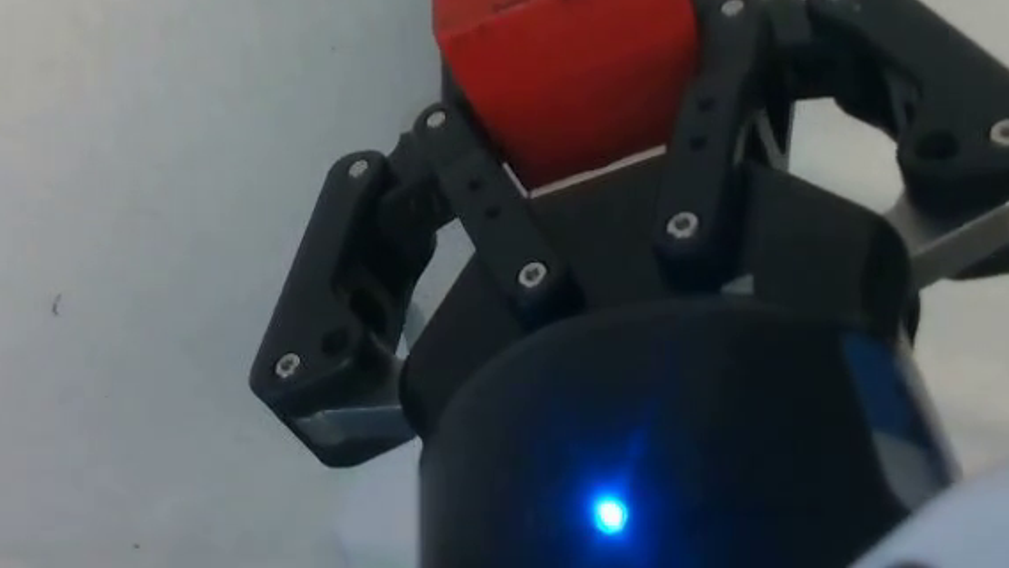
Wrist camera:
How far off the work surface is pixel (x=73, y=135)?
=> 0.000 metres.
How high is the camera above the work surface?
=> 0.336 metres.
